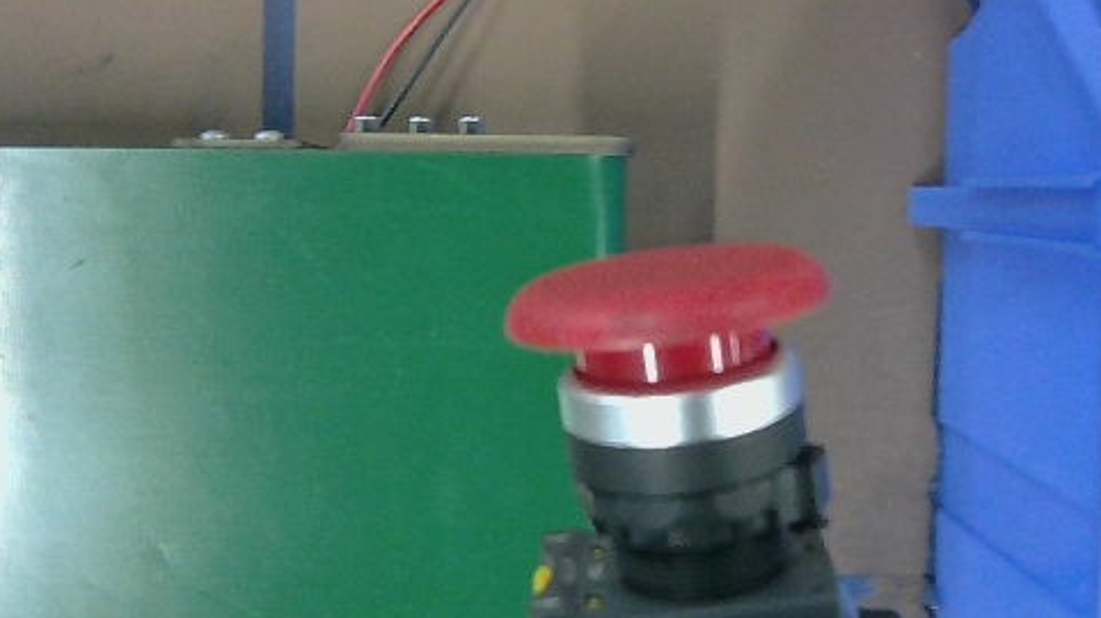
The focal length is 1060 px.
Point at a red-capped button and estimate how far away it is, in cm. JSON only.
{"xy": [674, 314], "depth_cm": 13.1}
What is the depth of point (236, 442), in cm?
29.8
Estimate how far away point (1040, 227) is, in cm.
28.6
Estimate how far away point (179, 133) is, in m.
0.354
